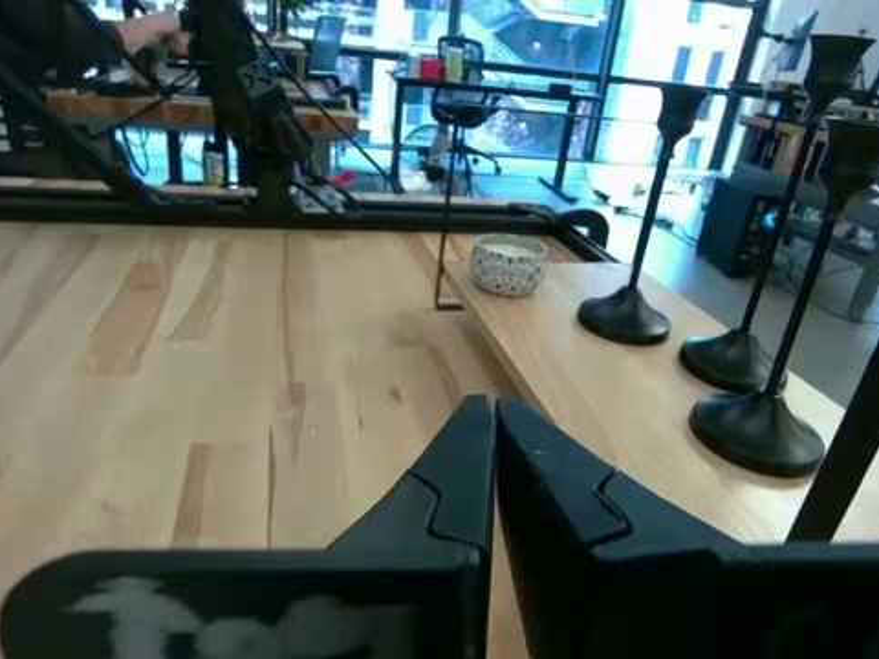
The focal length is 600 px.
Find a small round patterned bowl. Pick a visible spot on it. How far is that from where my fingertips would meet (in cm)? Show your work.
Where the fingertips would meet: pixel (508, 431), depth ≈ 10.9 cm
Small round patterned bowl: pixel (508, 255), depth ≈ 49.9 cm
Forward = object depth - fingertip depth = 49.9 - 10.9 = 39.0 cm
Right of the fingertips ≈ 3.8 cm
Down from the fingertips ≈ -8.1 cm
Straight-line distance = sqrt(forward^2 + right^2 + down^2) = sqrt(39.0^2 + 3.8^2 + (-8.1)^2) = 40.0 cm
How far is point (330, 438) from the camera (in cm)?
36.4
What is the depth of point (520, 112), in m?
3.966
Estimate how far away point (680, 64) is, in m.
4.108
